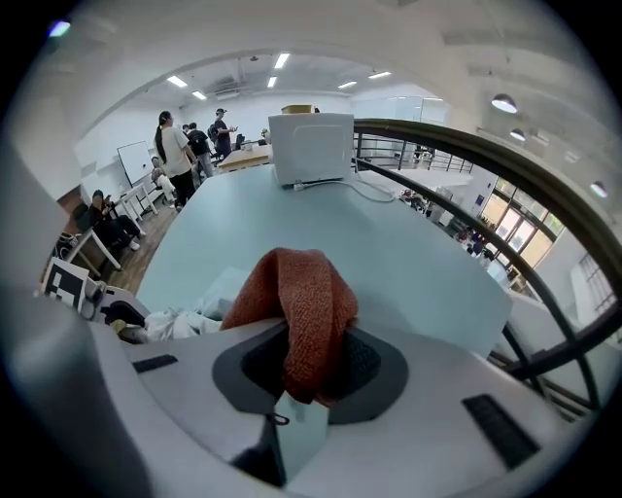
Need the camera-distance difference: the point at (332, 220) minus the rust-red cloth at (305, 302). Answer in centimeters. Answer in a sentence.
The distance from the camera to the point at (332, 220) minus the distance to the rust-red cloth at (305, 302) comes out to 29.6cm.

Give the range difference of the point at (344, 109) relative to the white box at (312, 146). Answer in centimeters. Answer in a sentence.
The point at (344, 109) is farther from the camera than the white box at (312, 146) by 352.4cm.

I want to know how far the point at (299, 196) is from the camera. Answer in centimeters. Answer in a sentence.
The photo places the point at (299, 196) at a depth of 48.4cm.

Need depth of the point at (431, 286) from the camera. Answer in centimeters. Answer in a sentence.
Looking through the camera, the point at (431, 286) is about 22.2cm away.

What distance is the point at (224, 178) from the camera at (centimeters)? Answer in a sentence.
From the lens, the point at (224, 178) is about 73.8cm away.

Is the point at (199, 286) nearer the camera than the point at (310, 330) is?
no

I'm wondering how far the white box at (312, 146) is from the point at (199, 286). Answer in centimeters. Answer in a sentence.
In the real scene, the point at (199, 286) and the white box at (312, 146) are separated by 52.1cm, point to point.

